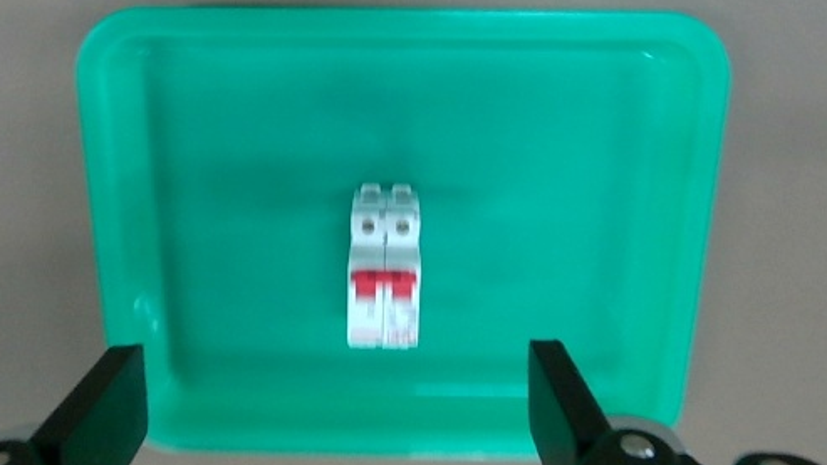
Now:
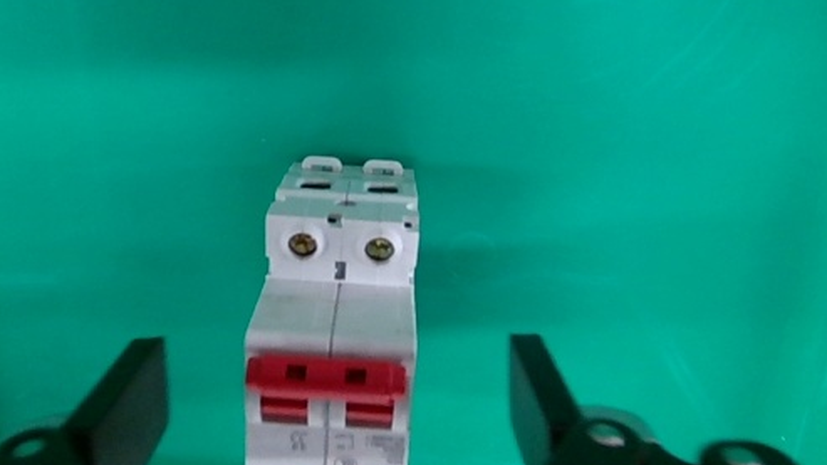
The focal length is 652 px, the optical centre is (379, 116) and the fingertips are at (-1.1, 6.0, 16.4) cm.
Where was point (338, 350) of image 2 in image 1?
[387, 270]
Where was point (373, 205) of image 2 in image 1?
[398, 209]
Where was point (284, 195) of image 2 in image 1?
[357, 202]
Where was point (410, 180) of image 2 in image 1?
[415, 196]
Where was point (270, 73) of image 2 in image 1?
[344, 141]
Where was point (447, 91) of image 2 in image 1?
[432, 150]
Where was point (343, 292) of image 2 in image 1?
[388, 247]
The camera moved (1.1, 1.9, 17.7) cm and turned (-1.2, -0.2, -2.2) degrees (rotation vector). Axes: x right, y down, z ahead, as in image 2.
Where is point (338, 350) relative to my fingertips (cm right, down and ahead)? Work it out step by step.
In image 1: (387, 270)
Lens distortion: small
With the camera's turn undone = (387, 270) rotated by (1.2, 0.2, 2.2) degrees = (384, 256)
Disparity in y = 256 - 350 = -94 px
Pixels from centre = 256 - 116 = 140 px
Depth = (focal length × move down - pixels from centre × move ahead) / disparity = (652 × 1.9 - 140 × 17.7) / (-94) = (1238.8 - 2478) / (-94) = -1239.2 / (-94) = 13.2 cm
Right of the camera = (x - centre x) × depth / focal length = (338 - 379) × 13.2 / 652 = -0.8 cm
Down from the camera = (y - centre y) × depth / focal length = (350 - 116) × 13.2 / 652 = 4.7 cm
From the fingertips = (right, down, depth) - fingertips = (-0.8, 4.7, 13.2) - (-1.1, 6.0, 16.4) = (0.3, -1.3, -3.2) cm
Between the fingers? maybe
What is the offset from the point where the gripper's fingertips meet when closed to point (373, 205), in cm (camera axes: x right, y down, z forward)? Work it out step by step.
In image 1: (398, 209)
Lens distortion: small
With the camera's turn undone = (398, 209) rotated by (1.2, 0.2, 2.2) degrees = (397, 196)
Disparity in x = 397 - 373 = 24 px
Pixels from centre = 397 - 379 = 18 px
Depth = (focal length × move right - pixels from centre × move ahead) / disparity = (652 × 1.1 - 18 × 17.7) / 24 = (717.2 - 318.6) / 24 = 398.6 / 24 = 16.6 cm
Right of the camera = (x - centre x) × depth / focal length = (373 - 379) × 16.6 / 652 = -0.2 cm
Down from the camera = (y - centre y) × depth / focal length = (205 - 116) × 16.6 / 652 = 2.3 cm
From the fingertips = (right, down, depth) - fingertips = (-0.2, 2.3, 16.6) - (-1.1, 6.0, 16.4) = (0.9, -3.7, 0.2) cm
Between the fingers? no
